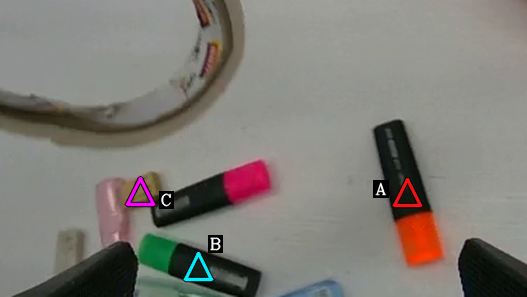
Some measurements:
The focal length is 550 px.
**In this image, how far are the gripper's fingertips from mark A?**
24.8 cm

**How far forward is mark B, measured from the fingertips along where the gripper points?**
13.8 cm

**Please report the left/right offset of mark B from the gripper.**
7.9 cm to the left

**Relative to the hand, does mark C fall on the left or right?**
left

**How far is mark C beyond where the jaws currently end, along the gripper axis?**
20.5 cm

